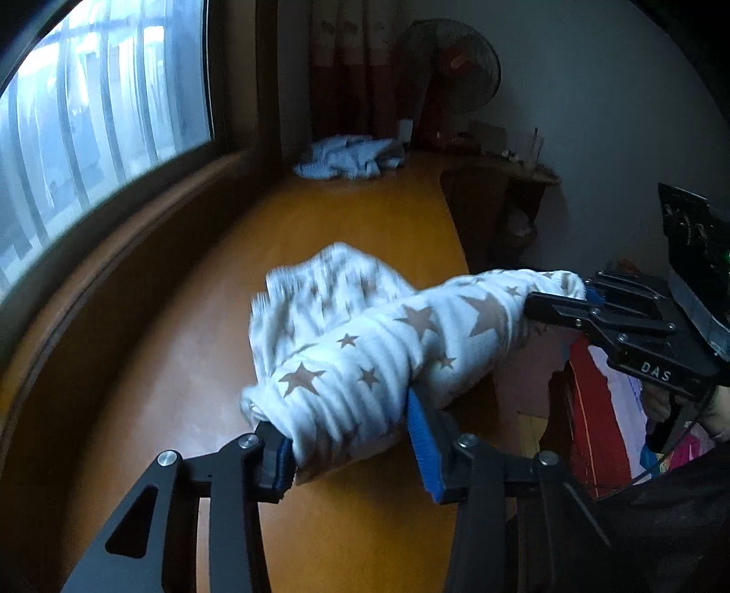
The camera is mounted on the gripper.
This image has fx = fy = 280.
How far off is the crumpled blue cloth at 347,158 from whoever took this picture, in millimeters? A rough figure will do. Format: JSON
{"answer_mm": 620}
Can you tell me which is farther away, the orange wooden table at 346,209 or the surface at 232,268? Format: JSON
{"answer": "orange wooden table at 346,209"}
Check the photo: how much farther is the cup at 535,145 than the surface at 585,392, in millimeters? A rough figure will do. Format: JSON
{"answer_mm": 264}
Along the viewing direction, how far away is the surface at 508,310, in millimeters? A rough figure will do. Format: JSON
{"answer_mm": 146}
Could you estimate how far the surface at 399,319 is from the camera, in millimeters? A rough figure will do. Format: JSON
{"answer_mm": 136}
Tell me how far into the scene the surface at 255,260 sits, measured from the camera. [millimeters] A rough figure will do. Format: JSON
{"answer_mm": 367}
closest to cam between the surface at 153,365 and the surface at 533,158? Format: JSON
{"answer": "surface at 153,365"}
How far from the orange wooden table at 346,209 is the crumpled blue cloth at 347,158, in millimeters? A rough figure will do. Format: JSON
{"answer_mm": 240}
